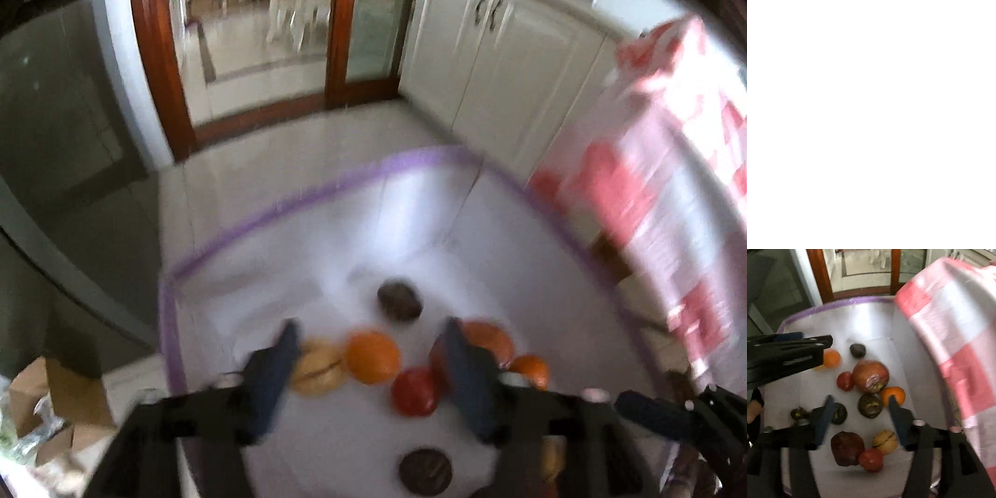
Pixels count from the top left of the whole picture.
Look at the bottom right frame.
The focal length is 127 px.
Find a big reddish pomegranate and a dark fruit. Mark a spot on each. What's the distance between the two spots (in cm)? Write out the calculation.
Big reddish pomegranate: at (871, 376), depth ≈ 20.5 cm
Dark fruit: at (870, 405), depth ≈ 20.7 cm
Difference across the image ≈ 5.0 cm
Depth difference = 20.7 - 20.5 = 0.2 cm
Distance = √(difference across the image² + depth difference²) = √(5.0² + 0.2²) = 5.0 cm
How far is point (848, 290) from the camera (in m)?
1.27
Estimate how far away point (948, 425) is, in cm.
11.2
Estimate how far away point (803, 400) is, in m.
0.25
